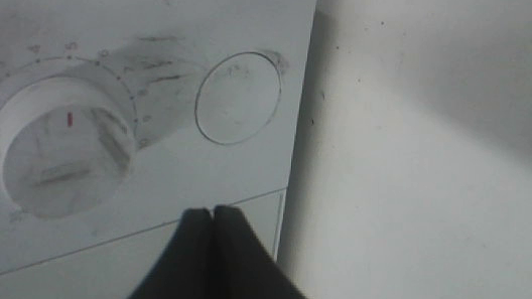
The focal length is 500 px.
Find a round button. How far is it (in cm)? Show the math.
Pixel: (237, 99)
Edge pixels: (203, 133), (272, 63)
Apparent span = √((272 - 203)² + (133 - 63)²) = 98 px
Actual span ≈ 3.5 cm
Depth = focal length × actual span / apparent span = 500 × 3.5 / 98 = 17.9 cm
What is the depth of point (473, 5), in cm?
14.5
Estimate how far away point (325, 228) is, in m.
0.221
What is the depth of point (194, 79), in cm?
16.6
